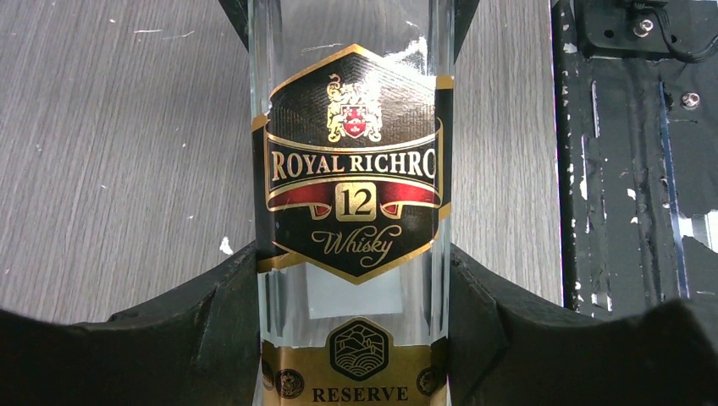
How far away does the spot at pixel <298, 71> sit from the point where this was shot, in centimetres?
Depth: 11 centimetres.
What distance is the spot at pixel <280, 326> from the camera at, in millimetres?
It's 110 millimetres away.
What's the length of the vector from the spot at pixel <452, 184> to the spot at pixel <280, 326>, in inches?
Best guess: 6 inches.
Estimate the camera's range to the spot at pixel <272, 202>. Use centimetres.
Roughly 11 centimetres from the viewpoint.
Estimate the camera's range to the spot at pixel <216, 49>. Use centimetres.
23 centimetres.
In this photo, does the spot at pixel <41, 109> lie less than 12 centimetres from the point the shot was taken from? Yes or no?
No
